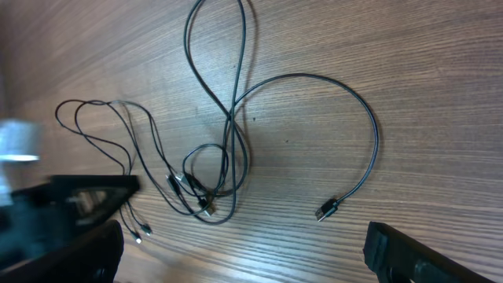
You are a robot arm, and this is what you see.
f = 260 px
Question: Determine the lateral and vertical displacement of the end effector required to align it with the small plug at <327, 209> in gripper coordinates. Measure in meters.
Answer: 0.092 m to the right, 0.130 m down.

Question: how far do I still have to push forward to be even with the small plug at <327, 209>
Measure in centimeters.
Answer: About 17.1 cm.

